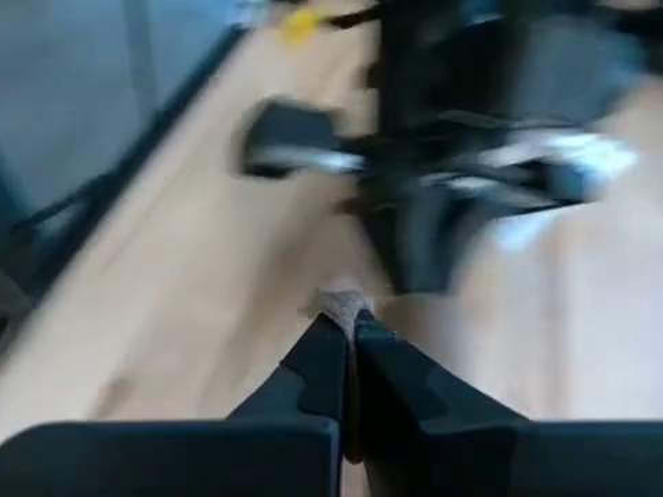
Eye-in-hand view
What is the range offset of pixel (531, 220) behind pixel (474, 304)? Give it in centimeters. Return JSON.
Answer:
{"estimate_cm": 4.3}
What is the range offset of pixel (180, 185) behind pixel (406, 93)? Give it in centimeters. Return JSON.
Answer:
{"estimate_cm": 8.6}
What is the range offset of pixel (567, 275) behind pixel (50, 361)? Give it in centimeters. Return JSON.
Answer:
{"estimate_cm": 7.7}
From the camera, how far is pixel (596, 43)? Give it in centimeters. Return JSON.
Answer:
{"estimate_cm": 16.0}
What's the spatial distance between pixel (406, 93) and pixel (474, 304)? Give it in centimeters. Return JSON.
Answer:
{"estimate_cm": 13.1}
